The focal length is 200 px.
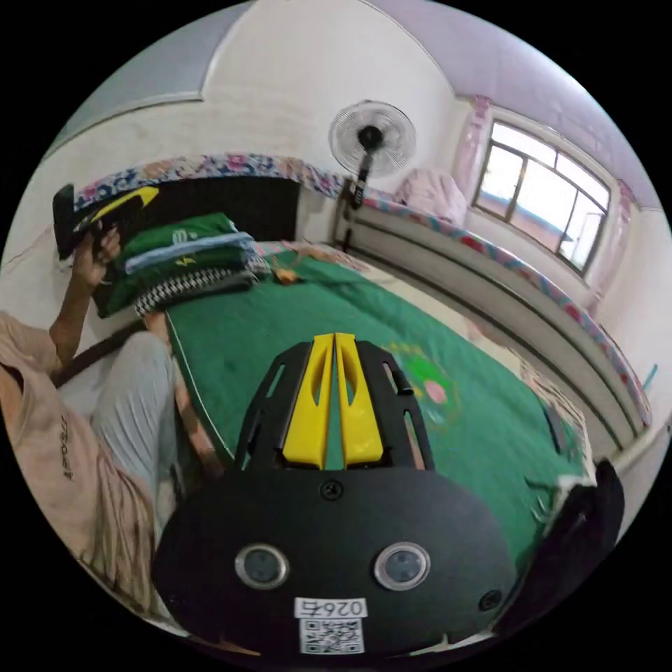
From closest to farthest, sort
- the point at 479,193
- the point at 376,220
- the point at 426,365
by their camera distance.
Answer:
1. the point at 426,365
2. the point at 376,220
3. the point at 479,193

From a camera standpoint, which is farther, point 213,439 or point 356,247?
point 356,247

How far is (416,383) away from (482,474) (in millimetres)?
384

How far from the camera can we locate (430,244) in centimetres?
160.1

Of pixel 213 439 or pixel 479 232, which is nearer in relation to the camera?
pixel 213 439

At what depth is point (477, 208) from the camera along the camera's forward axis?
2940 millimetres

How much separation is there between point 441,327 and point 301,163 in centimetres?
167.1

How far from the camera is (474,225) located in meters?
2.94

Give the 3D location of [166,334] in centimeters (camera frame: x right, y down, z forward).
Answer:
(-66.5, -1.8, 60.9)

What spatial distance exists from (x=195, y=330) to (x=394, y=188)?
333.9 cm

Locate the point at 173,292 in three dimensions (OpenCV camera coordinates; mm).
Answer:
(-692, -202, 662)

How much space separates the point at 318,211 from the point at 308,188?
0.38 meters

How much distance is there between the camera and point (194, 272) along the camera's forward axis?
2.276 ft

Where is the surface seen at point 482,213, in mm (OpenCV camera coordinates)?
(2995, -2538, 2808)

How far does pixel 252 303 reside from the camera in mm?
822

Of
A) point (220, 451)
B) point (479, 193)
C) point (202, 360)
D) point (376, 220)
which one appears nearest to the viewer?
point (220, 451)

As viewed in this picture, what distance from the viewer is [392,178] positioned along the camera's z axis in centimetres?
232.8

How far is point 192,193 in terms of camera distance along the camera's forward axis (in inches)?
33.73

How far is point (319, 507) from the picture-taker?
0.04 metres

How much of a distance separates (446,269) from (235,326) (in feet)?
5.90

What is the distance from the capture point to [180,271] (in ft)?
2.08

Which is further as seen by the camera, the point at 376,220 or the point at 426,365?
the point at 376,220

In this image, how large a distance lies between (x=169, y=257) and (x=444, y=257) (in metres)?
1.98
